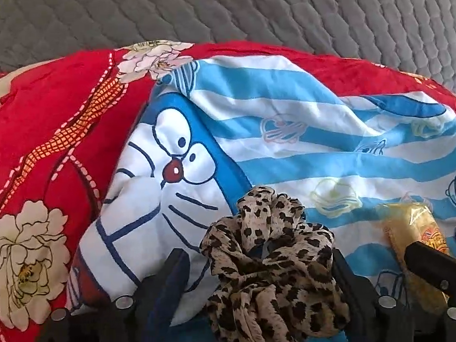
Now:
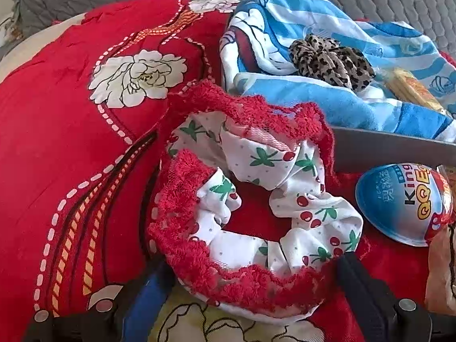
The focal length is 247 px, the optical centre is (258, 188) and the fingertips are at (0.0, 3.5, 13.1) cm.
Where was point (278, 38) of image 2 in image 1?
[220, 142]
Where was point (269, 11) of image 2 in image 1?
[198, 105]
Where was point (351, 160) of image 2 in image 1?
out of view
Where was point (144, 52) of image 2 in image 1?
[28, 206]
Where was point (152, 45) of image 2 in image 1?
[37, 187]
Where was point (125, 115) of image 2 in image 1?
out of view
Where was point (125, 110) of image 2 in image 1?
[16, 336]
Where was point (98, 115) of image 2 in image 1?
out of view
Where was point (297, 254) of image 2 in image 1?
out of view
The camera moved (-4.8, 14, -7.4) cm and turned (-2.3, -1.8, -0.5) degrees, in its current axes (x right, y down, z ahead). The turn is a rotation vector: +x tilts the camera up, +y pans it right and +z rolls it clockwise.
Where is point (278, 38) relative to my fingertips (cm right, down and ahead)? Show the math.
Same point in image 1: (220, 142)
Lens distortion: too large to triangulate
Estimated depth ≈ 26.1 cm
Right of the camera ≈ 2.5 cm
Down from the camera ≈ -18.3 cm
From the fingertips = (right, down, depth) - fingertips = (2.5, -18.3, 26.1) - (0.0, 3.5, 13.1) = (2.5, -21.8, 13.0) cm
If I closed now, would that point be between the fingertips? no
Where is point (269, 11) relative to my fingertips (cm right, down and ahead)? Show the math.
Same point in image 1: (198, 105)
Lens distortion: too large to triangulate
Estimated depth ≈ 22.9 cm
Right of the camera ≈ 1.3 cm
Down from the camera ≈ -20.2 cm
From the fingertips = (right, down, depth) - fingertips = (1.3, -20.2, 22.9) - (0.0, 3.5, 13.1) = (1.3, -23.7, 9.8) cm
If I closed now, would that point be between the fingertips? no
